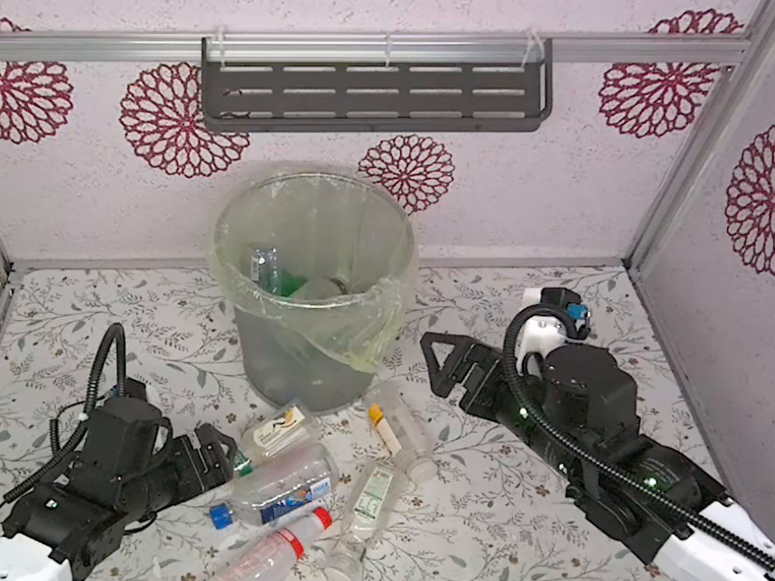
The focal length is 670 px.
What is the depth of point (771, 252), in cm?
95.1
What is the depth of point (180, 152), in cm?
110.2
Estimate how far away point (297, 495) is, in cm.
89.4
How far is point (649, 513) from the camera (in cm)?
50.2
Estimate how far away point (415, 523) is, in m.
0.921
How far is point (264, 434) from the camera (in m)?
0.945
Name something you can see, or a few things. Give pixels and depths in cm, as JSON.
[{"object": "clear bluish water bottle", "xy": [265, 262], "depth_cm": 93.7}, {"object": "green plastic bin liner", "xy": [329, 261], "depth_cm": 105.4}, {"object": "grey mesh waste bin", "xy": [314, 266], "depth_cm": 105.6}]
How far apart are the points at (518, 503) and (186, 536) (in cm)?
46.2
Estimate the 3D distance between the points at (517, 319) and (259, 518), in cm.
45.9
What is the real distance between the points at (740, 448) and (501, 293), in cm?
42.9
